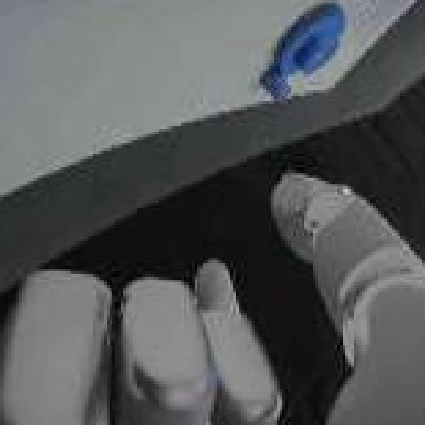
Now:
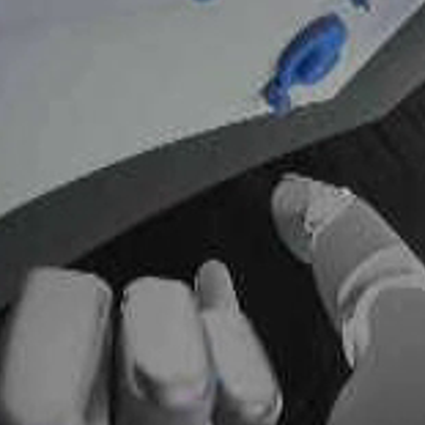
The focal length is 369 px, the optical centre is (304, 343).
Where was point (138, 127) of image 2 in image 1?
[135, 112]
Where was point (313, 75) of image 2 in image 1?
[313, 63]
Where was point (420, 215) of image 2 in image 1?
[420, 211]
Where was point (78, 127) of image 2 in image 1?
[74, 110]
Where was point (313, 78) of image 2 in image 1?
[313, 66]
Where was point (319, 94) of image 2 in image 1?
[318, 83]
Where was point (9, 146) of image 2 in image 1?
[4, 128]
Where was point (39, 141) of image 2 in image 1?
[35, 123]
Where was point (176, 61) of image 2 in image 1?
[174, 45]
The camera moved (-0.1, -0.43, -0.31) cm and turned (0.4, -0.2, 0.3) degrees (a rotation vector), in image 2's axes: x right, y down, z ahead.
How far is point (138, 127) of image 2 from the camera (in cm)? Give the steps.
Same point in image 1: (135, 112)
Lens distortion: too large to triangulate
Estimated depth ≈ 19.6 cm
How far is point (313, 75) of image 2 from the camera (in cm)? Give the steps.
Same point in image 1: (313, 63)
Lens distortion: too large to triangulate
Estimated depth ≈ 25.4 cm
